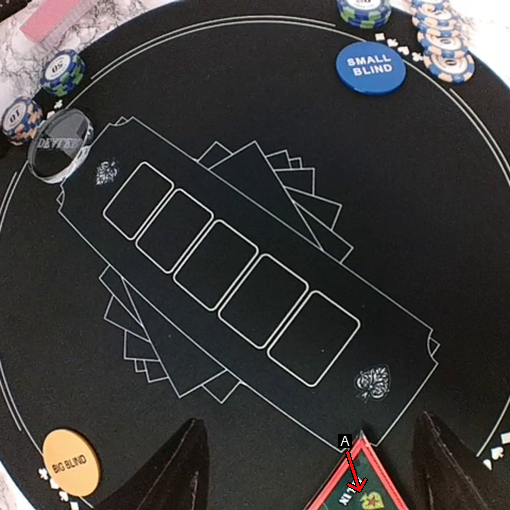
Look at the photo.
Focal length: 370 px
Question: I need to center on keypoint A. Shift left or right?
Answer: Right

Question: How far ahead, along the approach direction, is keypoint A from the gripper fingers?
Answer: Approx. 1.5 in

